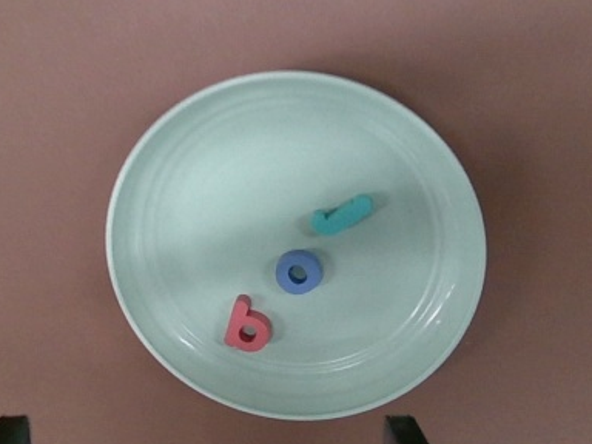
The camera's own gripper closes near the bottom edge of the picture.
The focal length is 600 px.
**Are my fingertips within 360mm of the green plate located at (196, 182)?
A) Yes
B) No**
A) Yes

